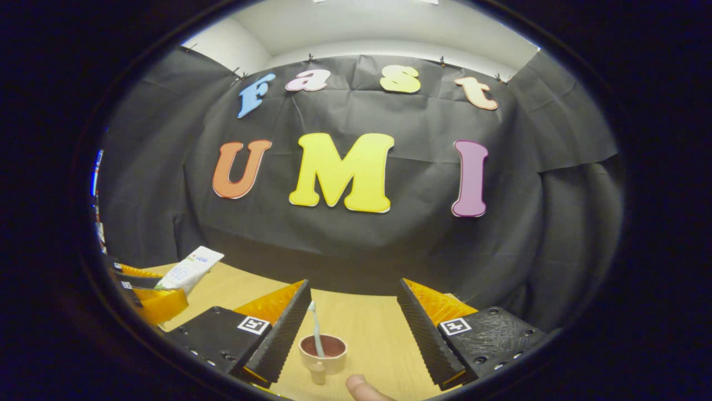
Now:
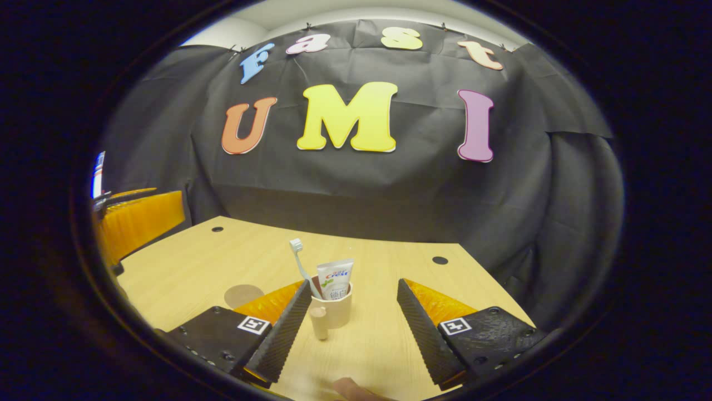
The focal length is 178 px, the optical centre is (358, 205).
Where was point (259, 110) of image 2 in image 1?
[253, 153]
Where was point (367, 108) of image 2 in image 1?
[362, 164]
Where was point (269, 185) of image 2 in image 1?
[259, 236]
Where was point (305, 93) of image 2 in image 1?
[300, 141]
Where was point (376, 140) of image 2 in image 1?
[370, 200]
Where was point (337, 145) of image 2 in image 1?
[330, 203]
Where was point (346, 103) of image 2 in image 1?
[341, 157]
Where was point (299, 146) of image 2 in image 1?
[291, 200]
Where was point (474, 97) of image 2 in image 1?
[469, 148]
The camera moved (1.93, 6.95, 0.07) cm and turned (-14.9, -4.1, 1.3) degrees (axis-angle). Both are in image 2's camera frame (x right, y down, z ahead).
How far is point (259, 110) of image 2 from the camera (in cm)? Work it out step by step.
Match in image 1: (253, 153)
Lens distortion: too large to triangulate
Depth by eye: about 56.2 cm
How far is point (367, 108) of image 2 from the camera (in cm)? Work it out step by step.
Match in image 1: (362, 164)
Lens distortion: too large to triangulate
Depth by eye: about 53.3 cm
